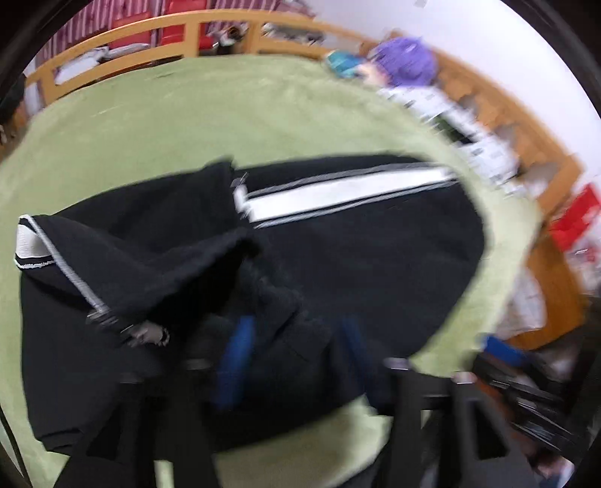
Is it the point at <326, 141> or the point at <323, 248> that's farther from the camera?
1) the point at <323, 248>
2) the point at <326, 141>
2)
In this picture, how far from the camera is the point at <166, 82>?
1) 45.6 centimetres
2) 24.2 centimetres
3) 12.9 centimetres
1)
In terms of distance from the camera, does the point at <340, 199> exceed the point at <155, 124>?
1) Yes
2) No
2)
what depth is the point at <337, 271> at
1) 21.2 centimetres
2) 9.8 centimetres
1)
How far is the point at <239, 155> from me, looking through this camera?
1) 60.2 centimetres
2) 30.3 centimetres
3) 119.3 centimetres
2)
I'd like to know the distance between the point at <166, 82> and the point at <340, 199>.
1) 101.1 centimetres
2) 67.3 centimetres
2)
